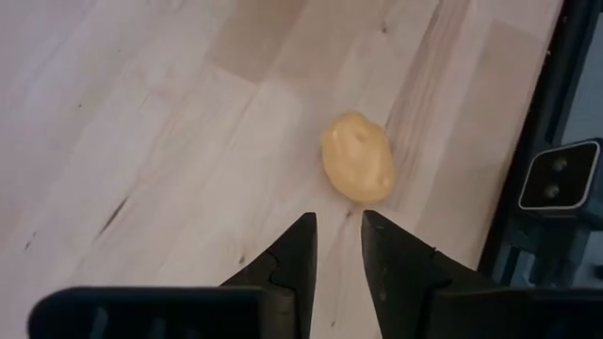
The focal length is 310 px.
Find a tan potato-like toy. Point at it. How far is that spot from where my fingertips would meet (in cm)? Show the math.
Where the fingertips would meet: at (332, 225), depth ≈ 11.0 cm
Tan potato-like toy: at (358, 157), depth ≈ 18.1 cm
Ahead = object depth - fingertip depth = 18.1 - 11.0 = 7.1 cm
Right of the fingertips ≈ 2.2 cm
Down from the fingertips ≈ -2.8 cm
Total distance = sqrt(ahead^2 + right^2 + down^2) = sqrt(7.1^2 + 2.2^2 + (-2.8)^2) = 7.9 cm
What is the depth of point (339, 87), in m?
0.225
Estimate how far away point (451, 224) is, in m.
0.213
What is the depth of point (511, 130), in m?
0.231
